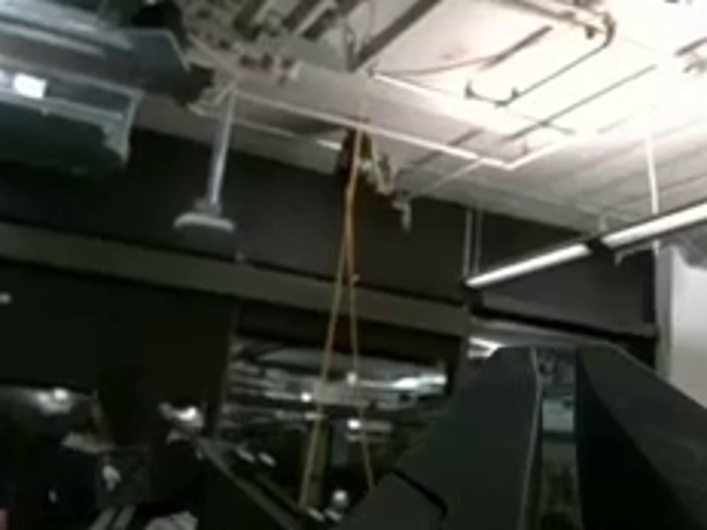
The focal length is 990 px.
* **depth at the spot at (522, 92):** 402.5 centimeters
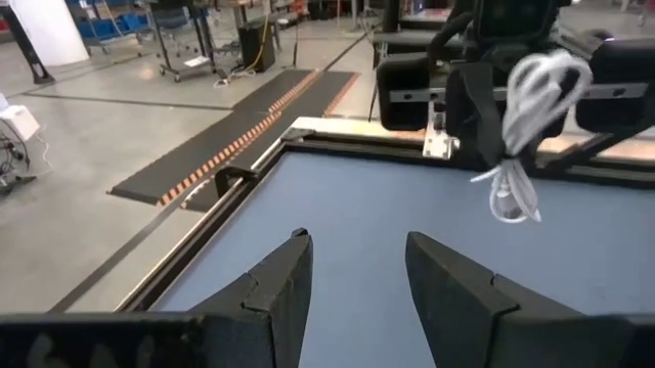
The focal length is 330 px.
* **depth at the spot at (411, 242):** 10.0 centimeters
